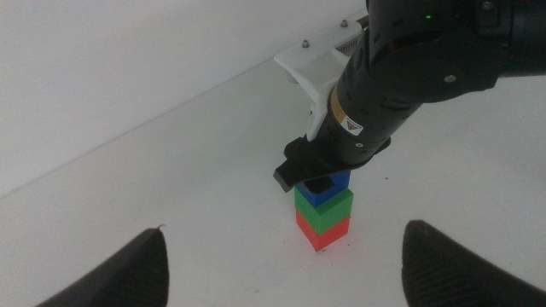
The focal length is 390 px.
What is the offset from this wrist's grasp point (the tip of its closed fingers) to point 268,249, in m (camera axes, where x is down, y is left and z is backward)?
(0.096, 0.015, -0.395)

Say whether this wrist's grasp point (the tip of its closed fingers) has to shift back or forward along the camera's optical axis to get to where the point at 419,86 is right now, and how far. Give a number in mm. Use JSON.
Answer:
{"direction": "forward", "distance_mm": 81}

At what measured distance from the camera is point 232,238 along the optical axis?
0.53 metres

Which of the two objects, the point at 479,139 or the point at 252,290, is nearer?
the point at 252,290

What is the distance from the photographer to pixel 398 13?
0.19 meters

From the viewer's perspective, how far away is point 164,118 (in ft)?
2.24

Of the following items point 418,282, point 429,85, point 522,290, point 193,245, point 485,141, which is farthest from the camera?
point 485,141

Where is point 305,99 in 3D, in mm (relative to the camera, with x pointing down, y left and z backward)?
(-99, -50, -675)

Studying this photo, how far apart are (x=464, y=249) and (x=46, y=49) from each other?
567 mm

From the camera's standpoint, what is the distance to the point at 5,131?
1.782 feet

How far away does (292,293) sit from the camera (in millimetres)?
476

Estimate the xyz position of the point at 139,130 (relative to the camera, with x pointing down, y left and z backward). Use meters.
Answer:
(-0.044, 0.239, -0.672)

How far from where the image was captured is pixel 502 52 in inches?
7.07

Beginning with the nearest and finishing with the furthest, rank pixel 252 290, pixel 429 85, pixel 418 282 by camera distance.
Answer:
pixel 418 282
pixel 429 85
pixel 252 290

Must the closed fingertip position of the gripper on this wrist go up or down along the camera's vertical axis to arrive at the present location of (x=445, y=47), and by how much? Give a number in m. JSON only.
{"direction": "up", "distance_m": 0.080}

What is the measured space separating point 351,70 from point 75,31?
430mm

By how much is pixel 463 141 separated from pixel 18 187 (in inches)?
27.33

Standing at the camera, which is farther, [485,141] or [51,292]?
[485,141]

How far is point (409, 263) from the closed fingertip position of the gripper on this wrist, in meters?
0.04

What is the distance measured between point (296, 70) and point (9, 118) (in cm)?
44.7

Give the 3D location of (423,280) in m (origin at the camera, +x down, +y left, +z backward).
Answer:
(0.034, -0.040, -0.105)

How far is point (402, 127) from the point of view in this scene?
61.3 cm

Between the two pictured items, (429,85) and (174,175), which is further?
(174,175)

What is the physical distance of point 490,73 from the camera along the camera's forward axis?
0.19 m

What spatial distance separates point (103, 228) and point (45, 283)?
0.10 m

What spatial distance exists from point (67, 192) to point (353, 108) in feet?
1.71

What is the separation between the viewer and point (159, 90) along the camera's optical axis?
2.153ft
